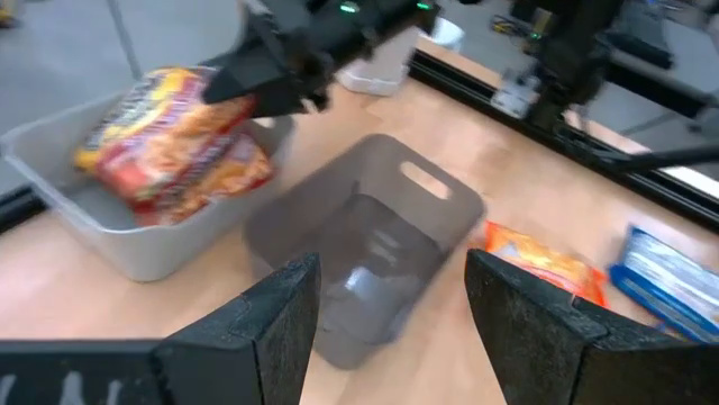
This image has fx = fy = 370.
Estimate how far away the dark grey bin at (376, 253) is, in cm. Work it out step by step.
Real size ≈ 15.5 cm
Edges: (323, 166), (417, 300)
Apparent size = √((417 - 323)² + (300 - 166)²) = 164 px
Distance from the camera = focal length · real size / apparent size = 370 · 15.5 / 164 = 35.0 cm
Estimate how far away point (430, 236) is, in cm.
40.2
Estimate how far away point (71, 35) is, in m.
1.928
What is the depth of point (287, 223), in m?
0.324
